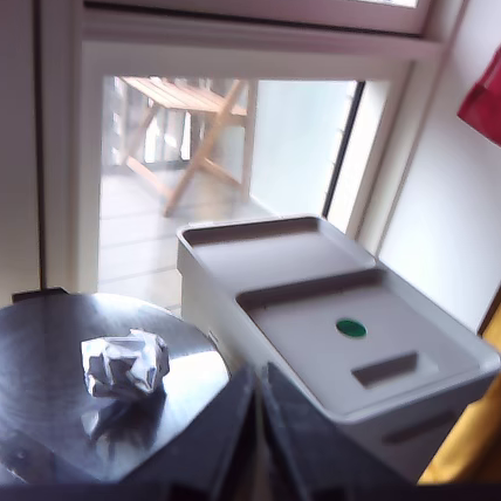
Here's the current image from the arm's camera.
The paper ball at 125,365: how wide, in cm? The true width of the paper ball at 125,365 is 7.2 cm.
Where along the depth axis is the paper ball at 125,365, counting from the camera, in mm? Measured from the camera, the paper ball at 125,365 is 446 mm away.
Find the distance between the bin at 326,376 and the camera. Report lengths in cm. The bin at 326,376 appears at a camera distance of 51.7 cm.
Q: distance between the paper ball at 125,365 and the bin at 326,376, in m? The straight-line distance between the paper ball at 125,365 and the bin at 326,376 is 0.194 m.
